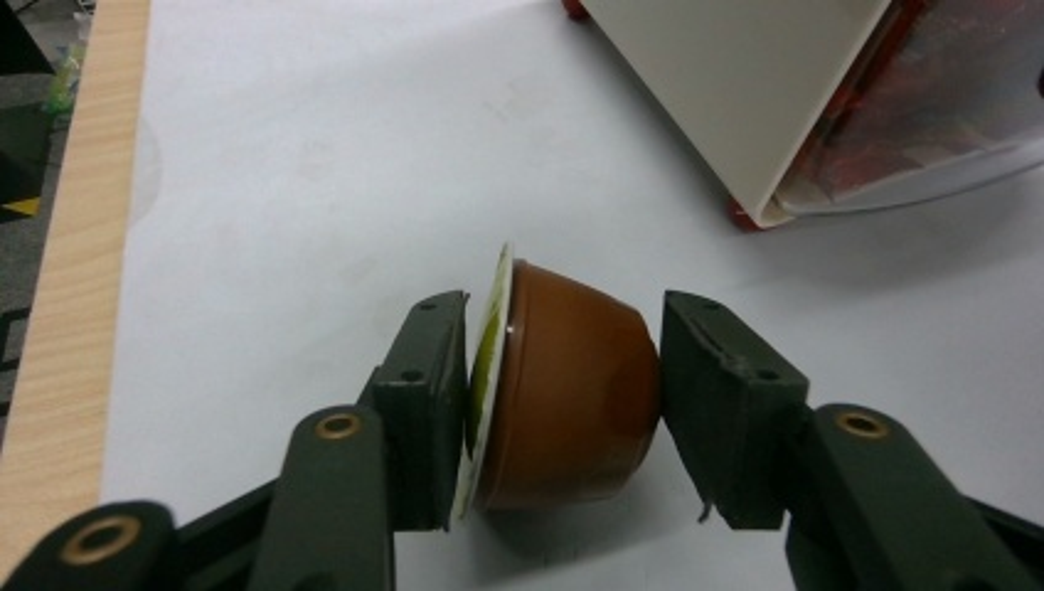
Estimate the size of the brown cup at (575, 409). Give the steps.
Physical size ≈ 3.7 cm
Edges: (561, 502), (595, 288)
Size in pixels = √((595 - 561)² + (502 - 288)²) = 217 px
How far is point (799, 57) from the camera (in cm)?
10.9
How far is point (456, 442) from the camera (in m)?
0.083
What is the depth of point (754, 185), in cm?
13.1
